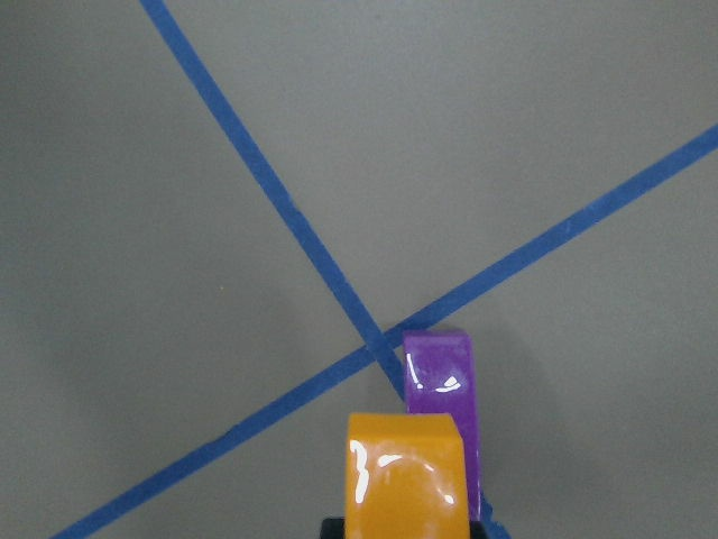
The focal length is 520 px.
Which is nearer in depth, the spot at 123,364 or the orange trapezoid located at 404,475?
the orange trapezoid located at 404,475
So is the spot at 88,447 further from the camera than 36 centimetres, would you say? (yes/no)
no
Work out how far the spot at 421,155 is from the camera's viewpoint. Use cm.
25.6 centimetres
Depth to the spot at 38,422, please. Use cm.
27.5 centimetres
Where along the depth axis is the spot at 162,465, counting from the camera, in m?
0.271 metres
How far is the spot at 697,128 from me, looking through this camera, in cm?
24.6 centimetres
